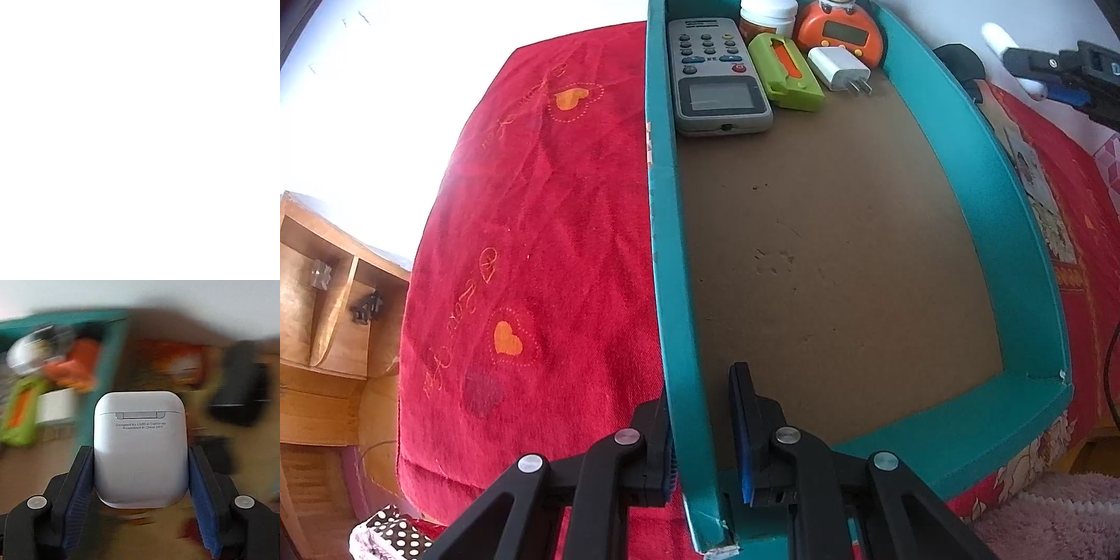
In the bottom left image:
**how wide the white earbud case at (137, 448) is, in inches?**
about 1.6 inches

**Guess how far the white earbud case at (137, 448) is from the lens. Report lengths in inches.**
about 4.2 inches

